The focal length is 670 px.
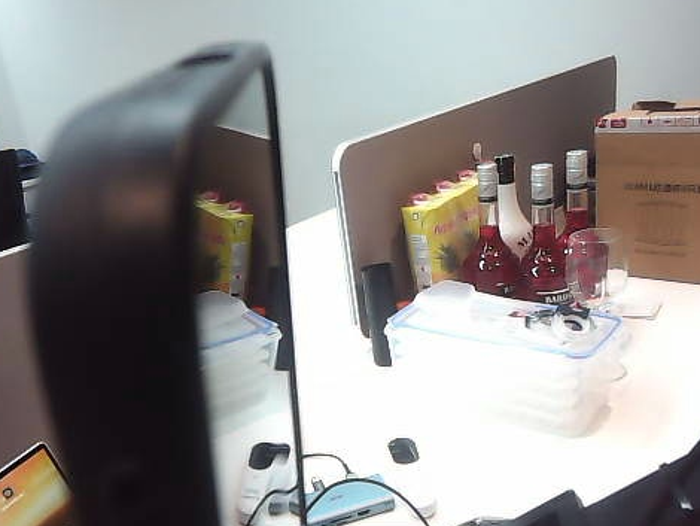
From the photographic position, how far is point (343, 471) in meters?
0.815

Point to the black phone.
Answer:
[157,355]

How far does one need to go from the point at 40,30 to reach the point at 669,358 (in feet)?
13.525

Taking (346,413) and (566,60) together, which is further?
(566,60)

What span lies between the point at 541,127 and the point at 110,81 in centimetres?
293.8

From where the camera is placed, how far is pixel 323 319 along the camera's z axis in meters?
1.279

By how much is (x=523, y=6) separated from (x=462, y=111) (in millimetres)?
1126

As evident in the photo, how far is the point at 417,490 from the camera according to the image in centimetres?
73.2

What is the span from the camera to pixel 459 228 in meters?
1.129

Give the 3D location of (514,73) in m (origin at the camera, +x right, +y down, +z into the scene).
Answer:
(0.545, -0.627, 2.308)

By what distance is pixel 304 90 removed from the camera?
2.949m

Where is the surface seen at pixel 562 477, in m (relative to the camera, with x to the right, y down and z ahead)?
(0.237, 0.240, 0.756)

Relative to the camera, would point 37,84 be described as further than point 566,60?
Yes

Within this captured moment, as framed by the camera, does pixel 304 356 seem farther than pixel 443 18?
No

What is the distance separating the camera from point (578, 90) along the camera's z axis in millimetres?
1690

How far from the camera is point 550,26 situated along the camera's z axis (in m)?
2.178

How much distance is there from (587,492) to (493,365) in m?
0.187

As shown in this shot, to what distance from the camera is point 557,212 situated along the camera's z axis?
1.167 metres
